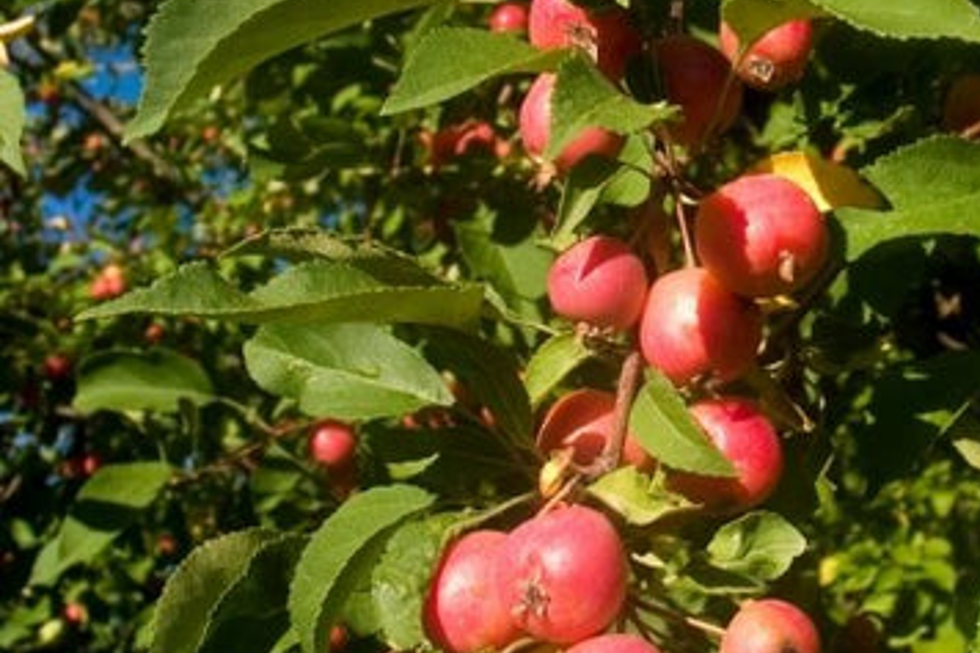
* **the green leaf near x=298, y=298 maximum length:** 3 inches
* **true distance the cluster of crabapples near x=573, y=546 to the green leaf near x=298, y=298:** 3 inches
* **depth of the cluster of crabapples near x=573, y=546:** 19 inches
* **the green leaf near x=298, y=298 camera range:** 19 inches
